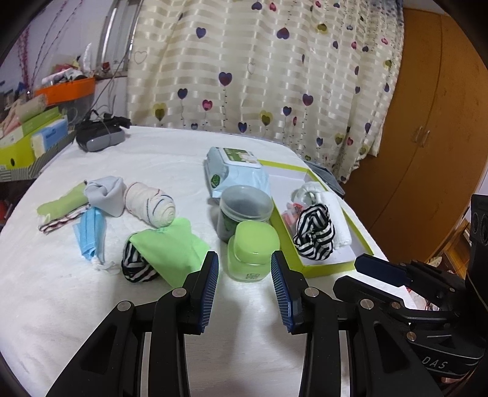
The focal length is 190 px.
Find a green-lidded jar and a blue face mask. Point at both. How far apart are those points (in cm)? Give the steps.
Green-lidded jar: pixel (253, 250), depth ≈ 17.9 cm
Blue face mask: pixel (90, 235), depth ≈ 16.0 cm
Gap in the image plane ≈ 18.4 cm
Depth gap = 17.9 − 16.0 = 1.9 cm
Total distance = √(gap in the image plane² + depth gap²) = √(18.4² + 1.9²) = 18.5 cm
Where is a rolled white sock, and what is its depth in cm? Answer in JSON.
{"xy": [152, 205], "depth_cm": 21.9}
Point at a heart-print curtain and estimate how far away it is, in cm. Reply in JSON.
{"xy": [274, 76], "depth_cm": 66.6}
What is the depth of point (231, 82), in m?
0.658
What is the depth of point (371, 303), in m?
0.062
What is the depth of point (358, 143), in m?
0.877
